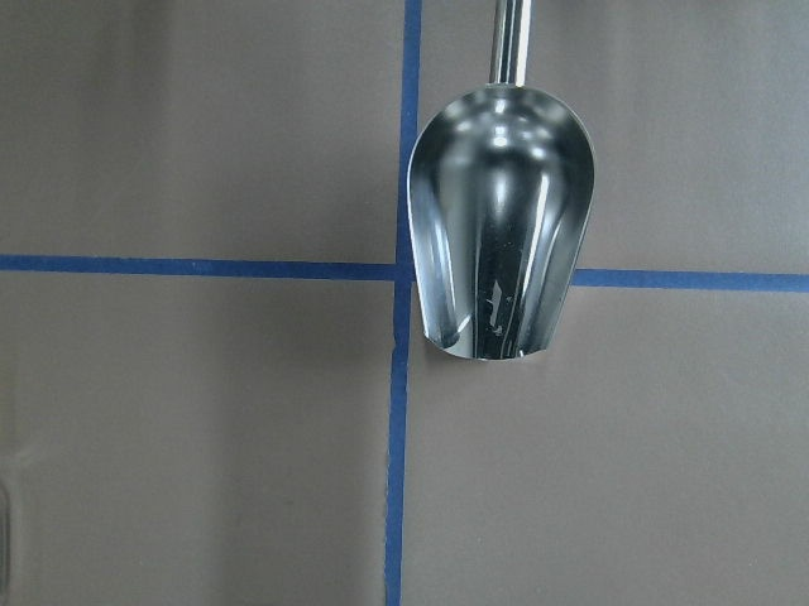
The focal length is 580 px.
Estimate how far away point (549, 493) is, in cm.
34.0
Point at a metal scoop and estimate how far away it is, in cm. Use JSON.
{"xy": [499, 240], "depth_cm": 31.7}
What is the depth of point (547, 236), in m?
0.311
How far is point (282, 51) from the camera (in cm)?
35.5
